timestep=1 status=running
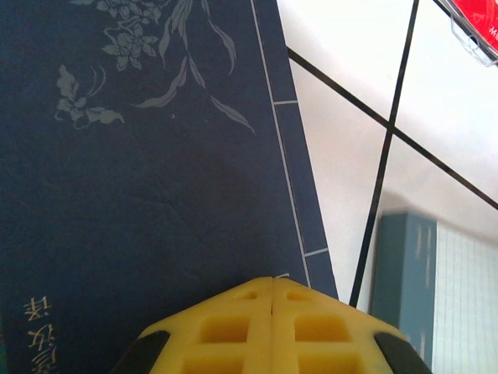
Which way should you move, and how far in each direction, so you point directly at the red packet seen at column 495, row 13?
6 inches to the right, 3 inches up

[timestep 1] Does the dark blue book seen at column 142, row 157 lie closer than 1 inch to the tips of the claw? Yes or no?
no

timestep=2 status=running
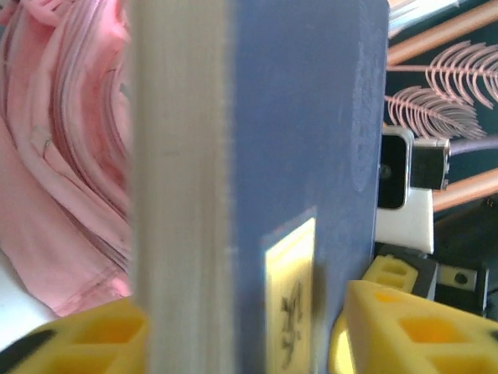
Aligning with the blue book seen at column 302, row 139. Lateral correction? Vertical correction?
0 inches to the right, 2 inches up

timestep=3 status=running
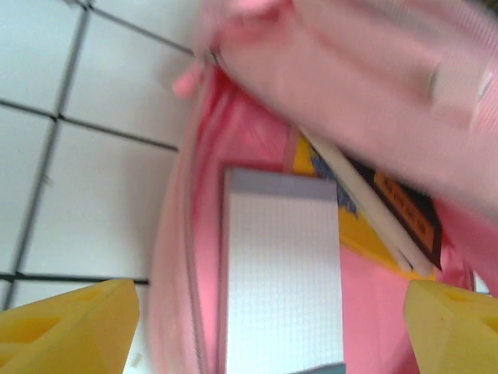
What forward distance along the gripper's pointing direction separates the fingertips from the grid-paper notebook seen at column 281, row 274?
4 inches

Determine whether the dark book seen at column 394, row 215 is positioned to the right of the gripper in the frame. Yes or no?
yes

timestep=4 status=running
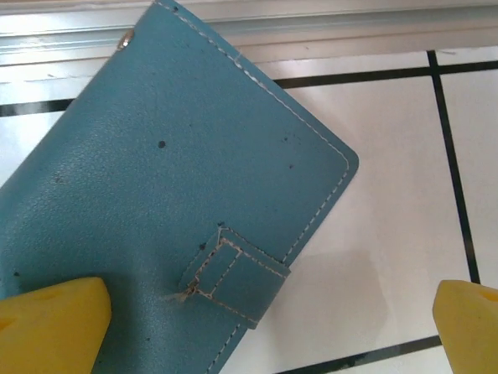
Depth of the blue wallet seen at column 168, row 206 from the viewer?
4 inches

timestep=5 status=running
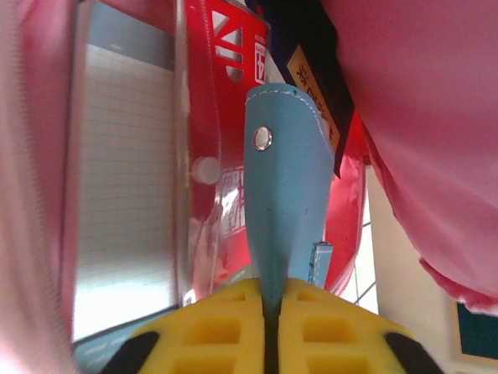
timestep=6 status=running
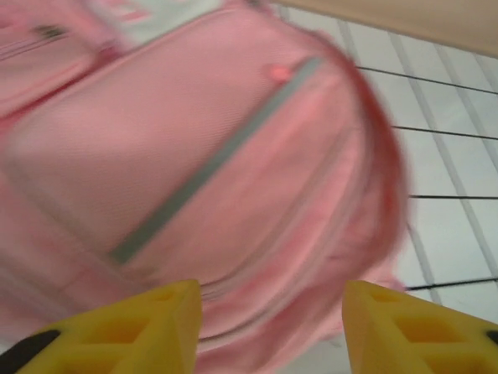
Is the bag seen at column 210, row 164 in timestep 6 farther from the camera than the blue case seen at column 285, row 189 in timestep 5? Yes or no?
yes

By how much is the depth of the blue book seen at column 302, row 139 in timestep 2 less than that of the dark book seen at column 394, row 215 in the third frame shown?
8 inches

